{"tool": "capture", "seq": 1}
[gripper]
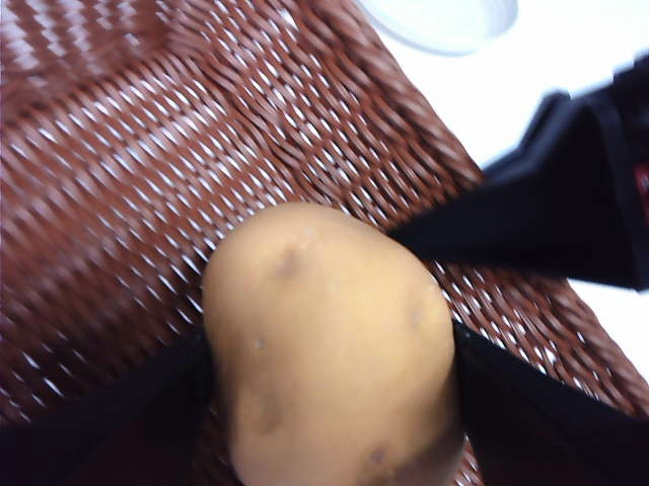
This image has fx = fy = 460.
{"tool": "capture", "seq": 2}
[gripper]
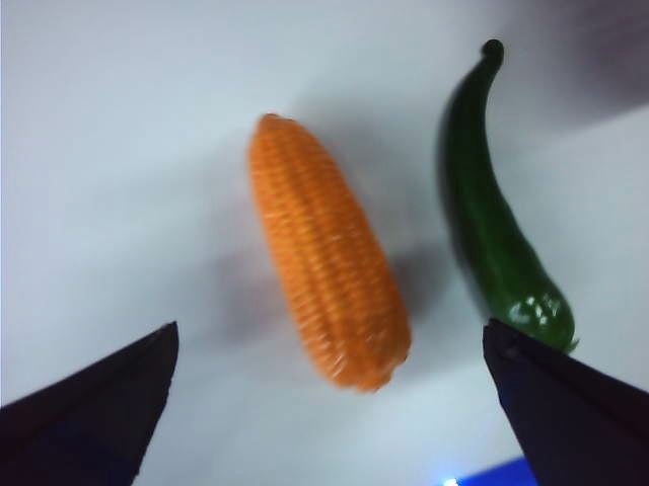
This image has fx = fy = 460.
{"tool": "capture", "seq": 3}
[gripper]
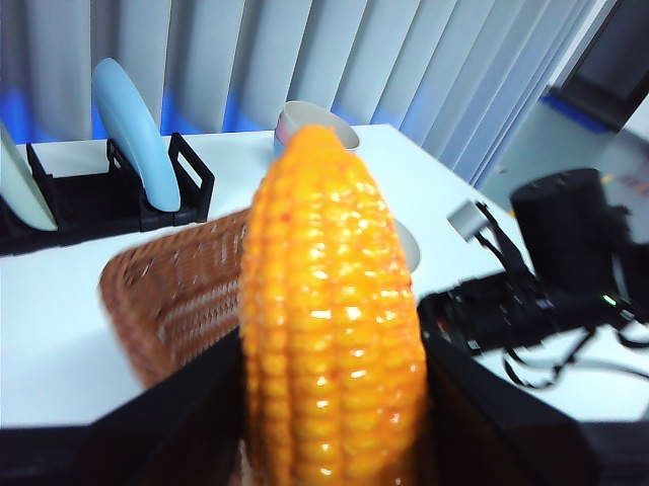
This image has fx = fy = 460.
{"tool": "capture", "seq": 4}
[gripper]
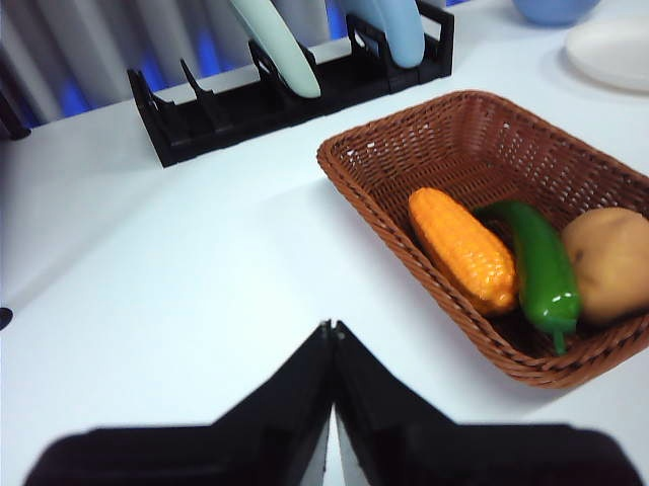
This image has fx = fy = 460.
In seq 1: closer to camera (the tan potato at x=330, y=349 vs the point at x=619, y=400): The tan potato at x=330, y=349.
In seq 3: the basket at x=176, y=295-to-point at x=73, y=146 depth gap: 0.302m.
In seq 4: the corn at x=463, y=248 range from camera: 0.316m.
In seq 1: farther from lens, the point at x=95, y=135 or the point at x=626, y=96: The point at x=95, y=135.
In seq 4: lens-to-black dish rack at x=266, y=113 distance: 0.576m.
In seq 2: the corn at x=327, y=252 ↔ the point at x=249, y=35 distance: 0.150m.
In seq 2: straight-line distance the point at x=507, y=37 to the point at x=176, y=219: 0.209m.
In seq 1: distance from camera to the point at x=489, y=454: 0.105m.
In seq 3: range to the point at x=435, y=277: 0.767m.
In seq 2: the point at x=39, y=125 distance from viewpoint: 0.260m.
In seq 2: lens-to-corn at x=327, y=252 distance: 0.191m.
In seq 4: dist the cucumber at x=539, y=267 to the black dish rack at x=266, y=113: 0.404m.
